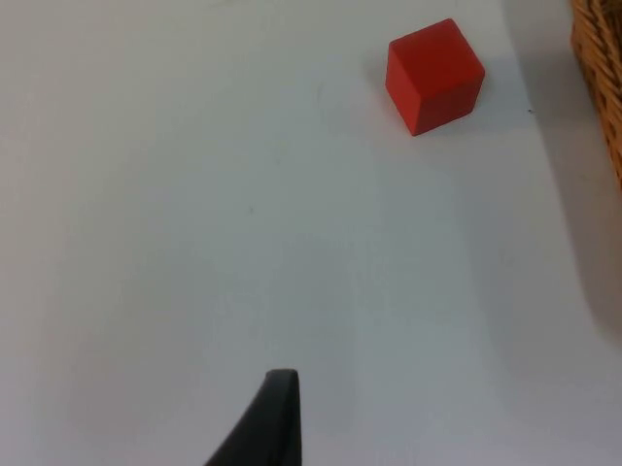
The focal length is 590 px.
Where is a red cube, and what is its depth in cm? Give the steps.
Location: (434, 75)
Endpoints: (415, 32), (452, 120)
Size in the image = sqrt((452 - 415)^2 + (120 - 32)^2) = 95 px
Physical size ≈ 6.6 cm
Distance = focal length * physical size / size in the image = 590 * 6.6 / 95 = 41.0 cm
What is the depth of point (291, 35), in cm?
46.9
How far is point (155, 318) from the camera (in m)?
0.39
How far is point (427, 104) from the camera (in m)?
0.39
